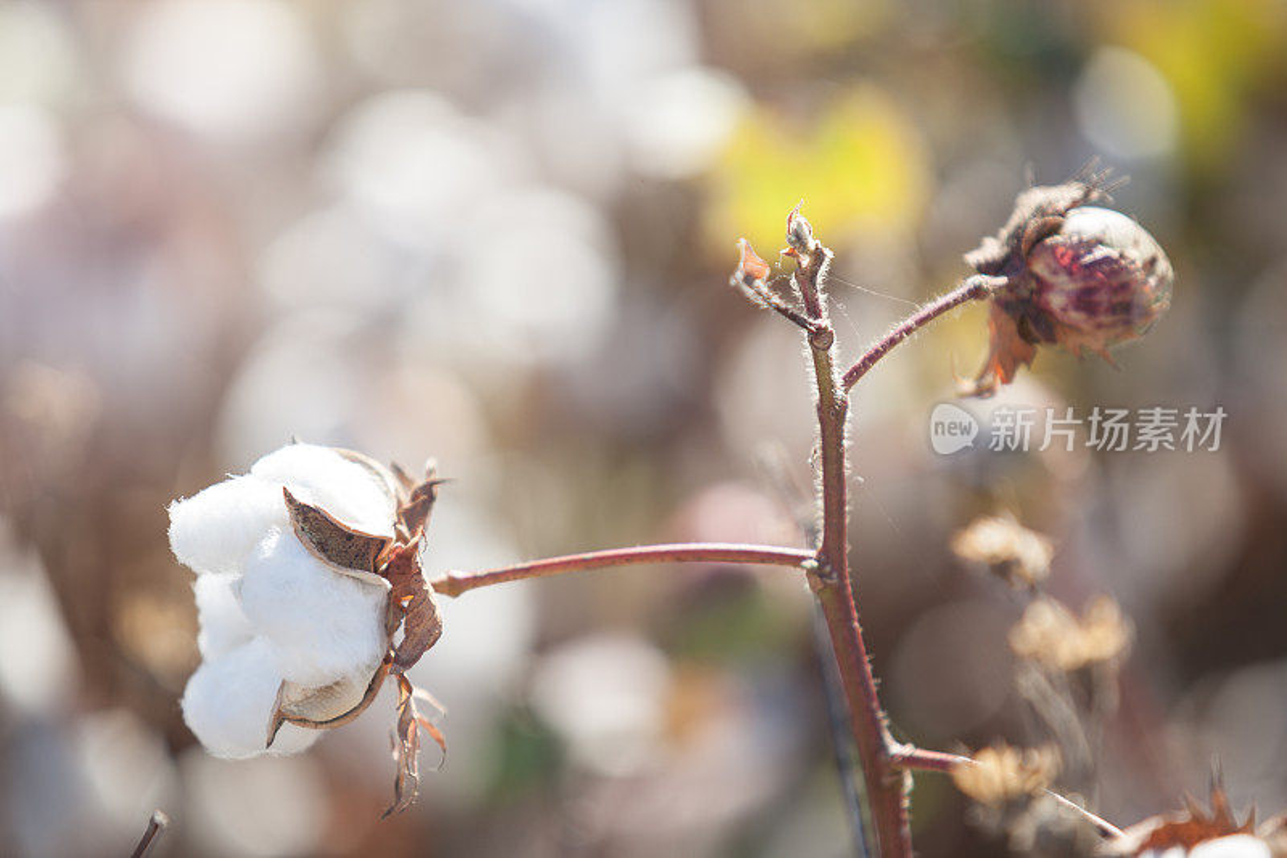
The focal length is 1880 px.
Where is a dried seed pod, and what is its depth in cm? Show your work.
Position in the image: (1069, 277)
Edges: (974, 390), (1138, 224)
Span in the image = √((1138 - 974)² + (390 - 224)²) = 233 px
Actual span ≈ 5.1 cm
Distance from the camera = focal length · actual span / span in the image = 1880 · 5.1 / 233 = 41.2 cm
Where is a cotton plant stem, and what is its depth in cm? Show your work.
Position in the image: (629, 559)
Edges: (430, 581), (810, 552)
Span in the image = √((810 - 430)² + (581 - 552)²) = 381 px
Actual span ≈ 7.8 cm
Distance from the camera = focal length · actual span / span in the image = 1880 · 7.8 / 381 = 38.5 cm
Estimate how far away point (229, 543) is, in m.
0.387
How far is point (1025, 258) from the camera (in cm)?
41.8
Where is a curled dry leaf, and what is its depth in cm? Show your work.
Position in the image: (399, 612)
Edges: (377, 464), (386, 815)
Span in the image = √((386 - 377)² + (815 - 464)²) = 351 px
Actual span ≈ 7.4 cm
Distance from the camera = focal length · actual span / span in the image = 1880 · 7.4 / 351 = 39.6 cm
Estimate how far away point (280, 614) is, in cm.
38.2
